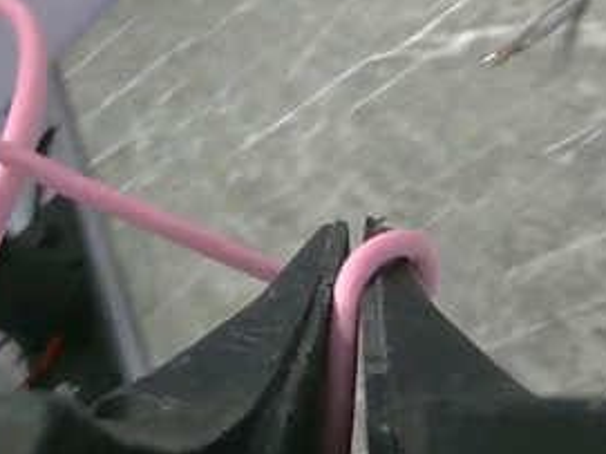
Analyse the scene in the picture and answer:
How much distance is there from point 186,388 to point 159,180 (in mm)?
551

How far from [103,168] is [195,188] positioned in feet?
0.412

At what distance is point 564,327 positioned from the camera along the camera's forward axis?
0.366 m

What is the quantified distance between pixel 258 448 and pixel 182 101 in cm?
60.1

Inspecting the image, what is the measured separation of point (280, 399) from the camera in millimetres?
81

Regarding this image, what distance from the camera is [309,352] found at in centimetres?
9.4

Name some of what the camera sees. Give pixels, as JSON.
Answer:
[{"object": "pink cable", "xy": [202, 235]}]

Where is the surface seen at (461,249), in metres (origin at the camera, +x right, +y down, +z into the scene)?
(0.076, 0.010, 0.420)

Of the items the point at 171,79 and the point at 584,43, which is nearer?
the point at 584,43

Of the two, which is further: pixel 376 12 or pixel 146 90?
pixel 146 90

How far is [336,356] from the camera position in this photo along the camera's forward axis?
0.316 feet

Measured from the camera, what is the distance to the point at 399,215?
45.5 cm

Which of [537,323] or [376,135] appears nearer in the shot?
[537,323]

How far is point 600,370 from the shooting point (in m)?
0.348

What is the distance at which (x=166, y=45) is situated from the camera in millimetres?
701

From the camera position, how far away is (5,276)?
1.888 feet

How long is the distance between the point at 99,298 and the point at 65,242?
7.0 centimetres

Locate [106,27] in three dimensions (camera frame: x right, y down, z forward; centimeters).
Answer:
(-17.5, -17.9, 79.1)
